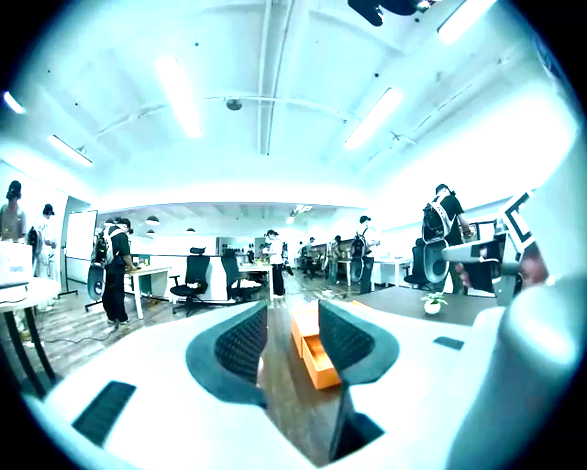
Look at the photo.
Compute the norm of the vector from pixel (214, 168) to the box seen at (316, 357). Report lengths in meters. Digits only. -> 3.6
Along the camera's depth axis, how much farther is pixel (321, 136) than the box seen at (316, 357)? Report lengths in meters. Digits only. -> 2.4
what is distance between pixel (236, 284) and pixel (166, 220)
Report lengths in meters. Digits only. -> 4.8
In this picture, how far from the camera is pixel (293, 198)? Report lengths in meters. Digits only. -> 3.1
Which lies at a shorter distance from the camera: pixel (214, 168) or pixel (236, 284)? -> pixel (236, 284)
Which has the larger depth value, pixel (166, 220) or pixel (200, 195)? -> pixel (166, 220)
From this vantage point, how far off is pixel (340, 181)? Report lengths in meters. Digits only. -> 3.4
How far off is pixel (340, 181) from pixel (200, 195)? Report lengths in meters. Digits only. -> 3.4
